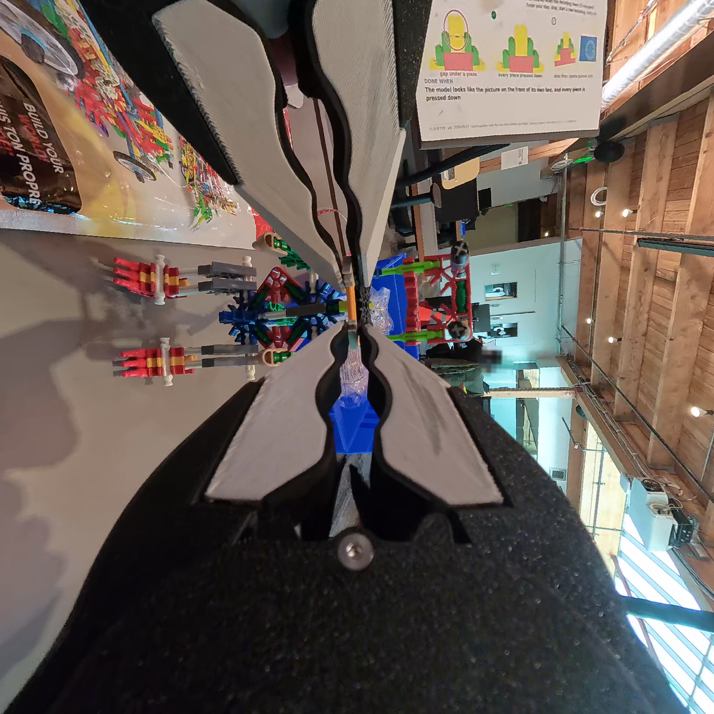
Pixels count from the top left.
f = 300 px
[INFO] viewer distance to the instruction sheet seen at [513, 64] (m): 0.323
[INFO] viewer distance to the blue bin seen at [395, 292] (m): 0.226
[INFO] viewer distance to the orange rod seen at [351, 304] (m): 0.140
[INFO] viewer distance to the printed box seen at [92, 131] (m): 0.179
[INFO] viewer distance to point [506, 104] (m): 0.330
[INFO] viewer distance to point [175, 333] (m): 0.235
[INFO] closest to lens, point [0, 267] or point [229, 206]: point [0, 267]
